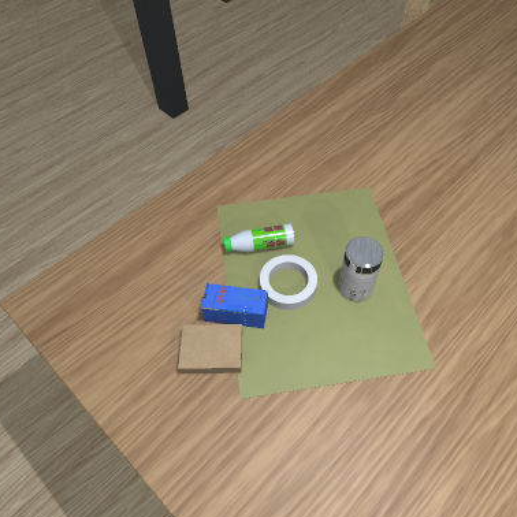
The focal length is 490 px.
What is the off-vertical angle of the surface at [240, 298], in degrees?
approximately 90 deg
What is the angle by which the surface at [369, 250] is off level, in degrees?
approximately 0 deg
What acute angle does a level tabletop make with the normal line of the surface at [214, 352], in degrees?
approximately 90 deg
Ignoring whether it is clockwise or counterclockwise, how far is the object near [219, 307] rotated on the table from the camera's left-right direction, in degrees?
approximately 9 deg
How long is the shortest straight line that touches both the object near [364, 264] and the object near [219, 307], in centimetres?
approximately 14 centimetres
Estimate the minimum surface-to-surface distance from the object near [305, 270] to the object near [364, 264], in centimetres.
approximately 4 centimetres
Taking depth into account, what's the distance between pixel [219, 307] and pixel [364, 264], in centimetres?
approximately 26 centimetres
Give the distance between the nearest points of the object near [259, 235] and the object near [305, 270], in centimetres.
approximately 3 centimetres
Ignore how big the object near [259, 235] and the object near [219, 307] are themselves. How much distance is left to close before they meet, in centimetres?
approximately 10 centimetres
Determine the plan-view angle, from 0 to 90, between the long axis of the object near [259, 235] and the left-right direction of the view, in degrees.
approximately 10 deg
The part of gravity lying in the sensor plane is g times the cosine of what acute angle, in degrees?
approximately 55 deg
